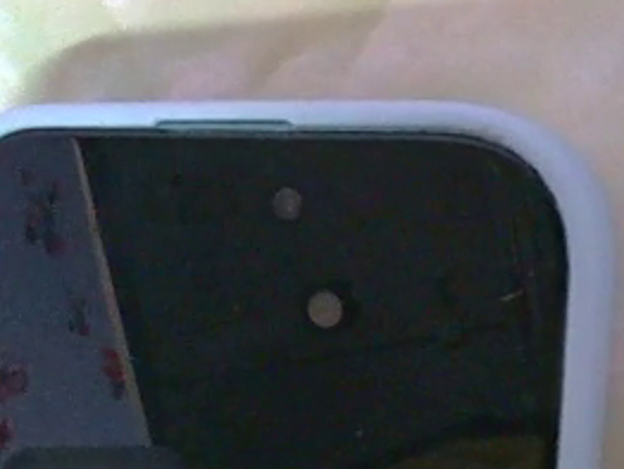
- What is the depth value of the point at [439, 124] (cm)? Roughly is fine.
- 9cm
- Can you tell how far the point at [579, 101] is from the camera (cm)? Roughly is fine.
- 9cm
- Tell me the distance between the point at [186, 189] and the point at [439, 124]. Measure in cm. Roughly is fine.
- 3cm
- Could you estimate how far the point at [315, 408] is from the camera (cm)? Roughly is fine.
- 9cm
- Distance from camera to the point at [477, 289]: does it exceed 18cm? True or false?
- False
